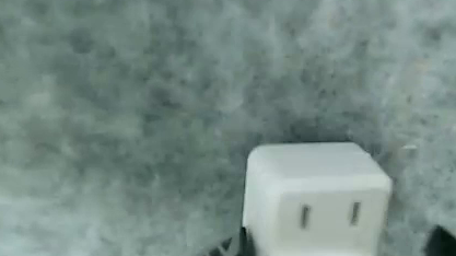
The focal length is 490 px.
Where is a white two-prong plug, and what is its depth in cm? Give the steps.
Location: (316, 197)
Edge pixels: (255, 246), (376, 246)
Apparent size = 376 − 255 = 121 px
Physical size ≈ 2.8 cm
Distance = focal length × physical size ÷ apparent size = 490 × 2.8 ÷ 121 = 11.3 cm
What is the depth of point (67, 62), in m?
0.119
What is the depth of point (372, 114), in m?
0.132
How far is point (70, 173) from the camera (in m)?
0.132
